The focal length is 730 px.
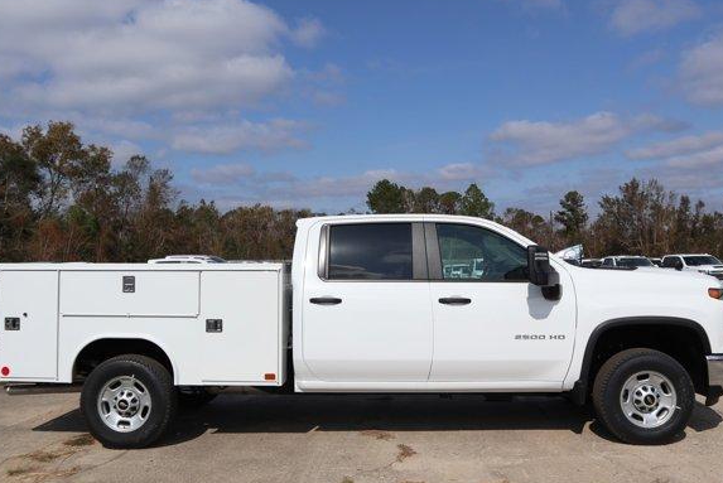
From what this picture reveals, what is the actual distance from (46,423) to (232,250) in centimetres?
4201

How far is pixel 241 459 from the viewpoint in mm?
6111

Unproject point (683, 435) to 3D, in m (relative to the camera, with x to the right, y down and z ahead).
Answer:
(2.92, 1.77, 6.62)

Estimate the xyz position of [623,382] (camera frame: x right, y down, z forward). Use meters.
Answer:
(2.26, 1.22, 6.27)

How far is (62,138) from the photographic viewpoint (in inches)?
1927

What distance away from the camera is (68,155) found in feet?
162

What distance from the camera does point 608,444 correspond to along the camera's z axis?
20.9ft

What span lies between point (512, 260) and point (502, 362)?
0.89m

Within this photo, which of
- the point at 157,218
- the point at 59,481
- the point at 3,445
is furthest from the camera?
the point at 157,218

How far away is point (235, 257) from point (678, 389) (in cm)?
4330

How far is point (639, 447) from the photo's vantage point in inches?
247

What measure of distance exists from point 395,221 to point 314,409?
101 inches

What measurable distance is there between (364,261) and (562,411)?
113 inches

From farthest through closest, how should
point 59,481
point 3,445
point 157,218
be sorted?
point 157,218, point 3,445, point 59,481

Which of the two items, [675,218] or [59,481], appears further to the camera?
[675,218]

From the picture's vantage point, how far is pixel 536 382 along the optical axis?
633 cm

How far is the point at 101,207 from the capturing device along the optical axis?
152 ft

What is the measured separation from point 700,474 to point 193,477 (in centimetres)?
388

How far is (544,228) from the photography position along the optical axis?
200ft

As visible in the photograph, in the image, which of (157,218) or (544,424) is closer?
(544,424)

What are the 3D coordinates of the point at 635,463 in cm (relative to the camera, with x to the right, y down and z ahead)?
(219, 177, 583)

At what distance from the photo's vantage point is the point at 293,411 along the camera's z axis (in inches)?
310
